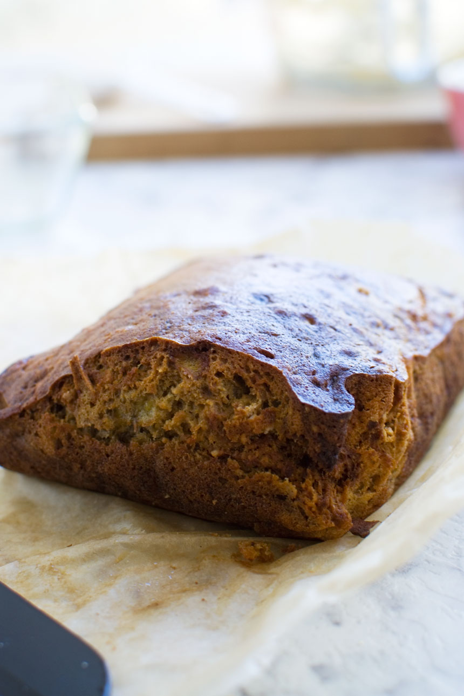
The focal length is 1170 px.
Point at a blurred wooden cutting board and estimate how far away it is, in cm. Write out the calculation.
Position in the image: (275, 126)
Edges: (94, 134), (445, 117)
Span in the image = √((445 - 94)² + (134 - 117)²) = 351 px
True span ≈ 30.0 cm
Depth = focal length × true span / span in the image = 1170 × 30.0 / 351 = 100.0 cm
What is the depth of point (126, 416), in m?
0.546
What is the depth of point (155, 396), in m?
0.541
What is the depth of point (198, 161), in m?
0.998
